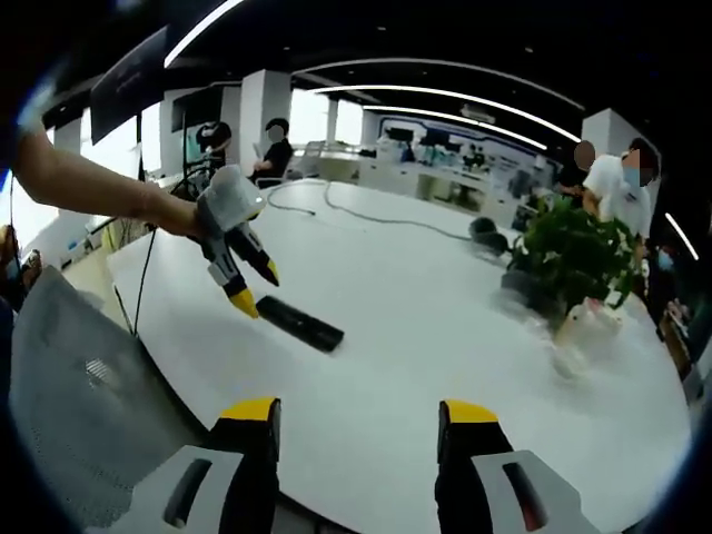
Query: The point at (395, 434) is how far from the point at (231, 397)? Give it in inches. Round it. Number only.
Result: 8
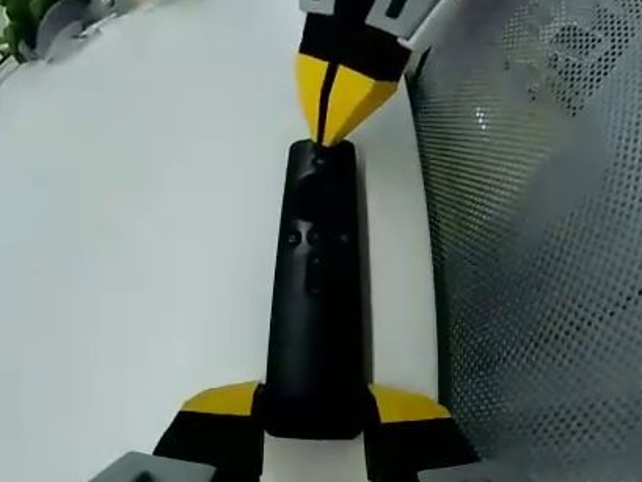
Query: The remote located at (313, 288) is how far from the desk located at (82, 256)? Give it in inches. Round it. Number only.
Result: 6
